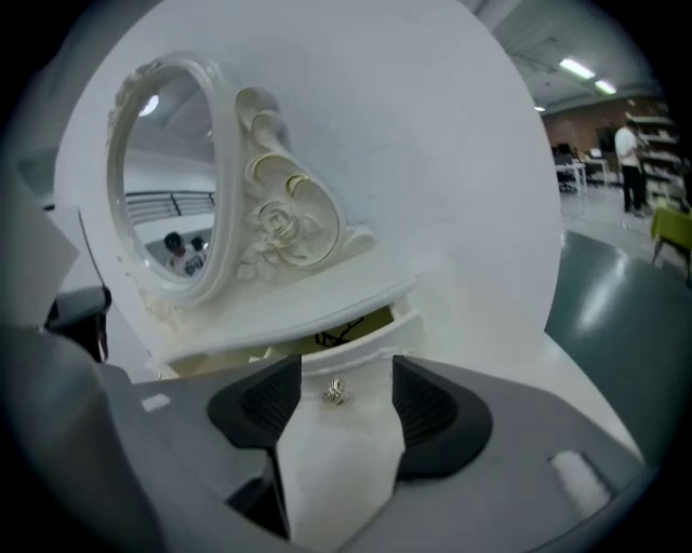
Pixel [438, 221] lies at roughly 24.5 cm from the camera.
The nearer to the camera, of pixel [471, 376] and pixel [422, 207], is pixel [471, 376].
Pixel [293, 176] appears at a camera distance of 20.6 cm.
